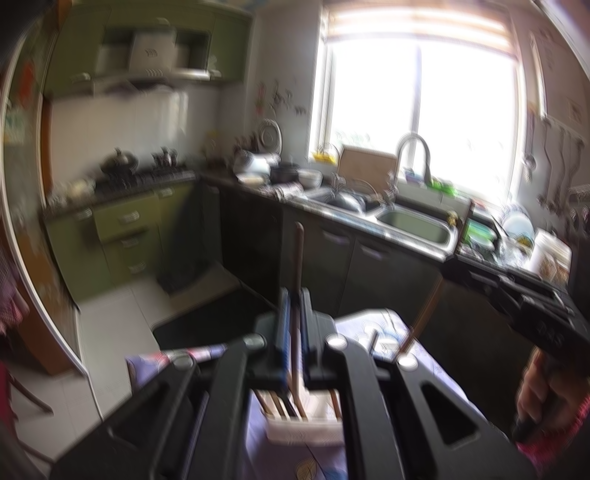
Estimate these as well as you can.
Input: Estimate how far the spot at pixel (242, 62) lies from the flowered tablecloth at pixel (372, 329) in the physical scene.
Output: 2212 mm.
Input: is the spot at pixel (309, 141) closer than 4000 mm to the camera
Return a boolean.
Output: True
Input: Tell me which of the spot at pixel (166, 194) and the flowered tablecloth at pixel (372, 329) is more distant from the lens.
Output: The spot at pixel (166, 194).
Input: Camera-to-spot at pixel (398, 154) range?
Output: 1028 mm.
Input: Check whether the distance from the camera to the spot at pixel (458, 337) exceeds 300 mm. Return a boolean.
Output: True
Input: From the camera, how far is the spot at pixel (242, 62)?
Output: 1551 mm.
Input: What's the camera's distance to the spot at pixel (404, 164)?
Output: 1231 mm.
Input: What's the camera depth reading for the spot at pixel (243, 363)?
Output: 68 mm.
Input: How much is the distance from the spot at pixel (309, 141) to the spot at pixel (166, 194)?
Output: 1108 mm.
